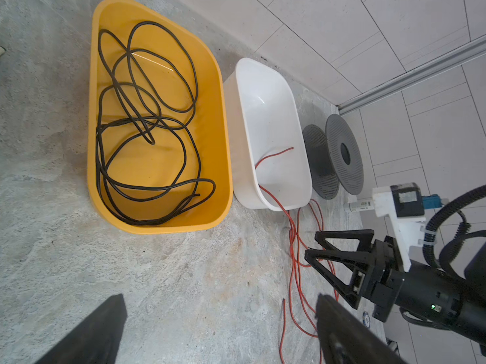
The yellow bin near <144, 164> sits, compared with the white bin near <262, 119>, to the left in the photo.
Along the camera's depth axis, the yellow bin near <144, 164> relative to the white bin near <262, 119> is closer.
